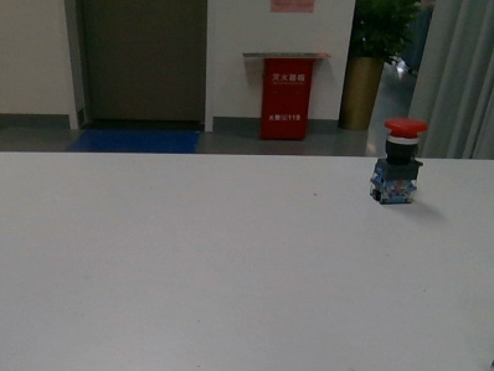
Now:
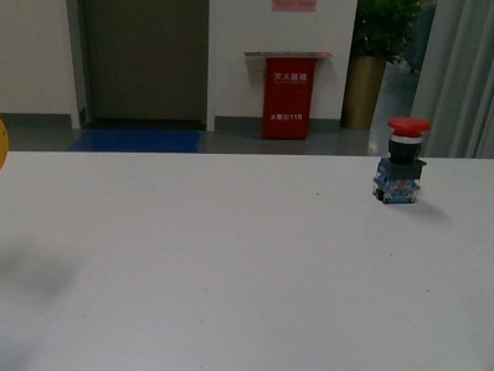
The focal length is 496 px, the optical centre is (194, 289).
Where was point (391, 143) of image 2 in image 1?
[388, 144]
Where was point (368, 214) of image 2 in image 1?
[364, 214]
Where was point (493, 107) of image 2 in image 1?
[490, 108]
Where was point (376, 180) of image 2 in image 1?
[373, 181]
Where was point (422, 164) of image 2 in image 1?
[419, 164]
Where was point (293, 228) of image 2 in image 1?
[290, 229]
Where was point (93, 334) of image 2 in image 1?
[91, 334]
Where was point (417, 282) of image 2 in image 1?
[414, 282]
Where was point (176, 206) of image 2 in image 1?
[174, 206]
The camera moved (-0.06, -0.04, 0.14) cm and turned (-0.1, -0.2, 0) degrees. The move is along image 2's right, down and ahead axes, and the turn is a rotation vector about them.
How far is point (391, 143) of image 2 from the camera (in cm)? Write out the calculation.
In image 1: (388, 144)
Lens distortion: small
Corrected for the turn = (388, 144) rotated by (0.1, 0.2, 0) degrees = (390, 143)
Parallax in x = 390 - 391 = -1 px, too small to triangulate
Depth ≈ 45.6 cm
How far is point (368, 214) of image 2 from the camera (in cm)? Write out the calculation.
In image 1: (364, 214)
Lens distortion: small
Corrected for the turn = (364, 214) rotated by (0.1, 0.2, 0) degrees = (366, 213)
Parallax in x = 366 - 368 = -2 px, too small to triangulate
Depth ≈ 45.4 cm
